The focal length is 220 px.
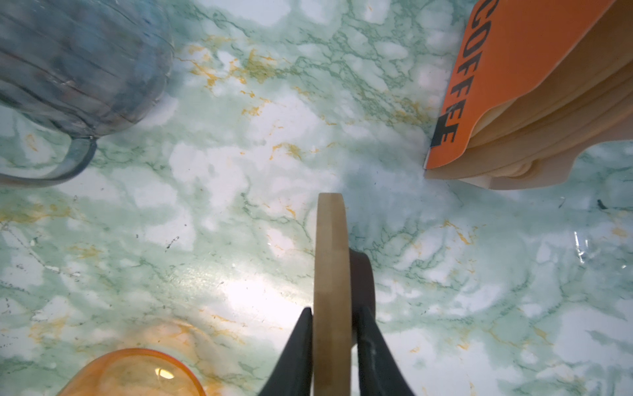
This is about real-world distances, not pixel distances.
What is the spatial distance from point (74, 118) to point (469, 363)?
1.008 ft

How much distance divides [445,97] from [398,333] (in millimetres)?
170

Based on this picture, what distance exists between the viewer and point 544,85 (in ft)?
0.294

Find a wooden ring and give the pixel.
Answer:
(333, 257)

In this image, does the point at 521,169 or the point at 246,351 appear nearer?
the point at 521,169

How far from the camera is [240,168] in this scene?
0.530 ft

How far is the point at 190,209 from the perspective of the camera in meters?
0.163

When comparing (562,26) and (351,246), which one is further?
(351,246)

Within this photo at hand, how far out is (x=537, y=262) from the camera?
6.74 inches

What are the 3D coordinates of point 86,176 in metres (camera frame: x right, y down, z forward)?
(-0.180, -0.011, 0.159)

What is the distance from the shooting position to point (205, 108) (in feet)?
0.520

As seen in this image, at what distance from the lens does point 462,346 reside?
174 mm

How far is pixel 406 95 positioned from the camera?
0.161 metres

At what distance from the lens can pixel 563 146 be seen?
10.4 centimetres

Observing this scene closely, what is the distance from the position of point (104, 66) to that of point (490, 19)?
0.711 feet

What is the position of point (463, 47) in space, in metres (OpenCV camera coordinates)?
(0.089, -0.095, 0.155)

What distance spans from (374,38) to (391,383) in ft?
0.596
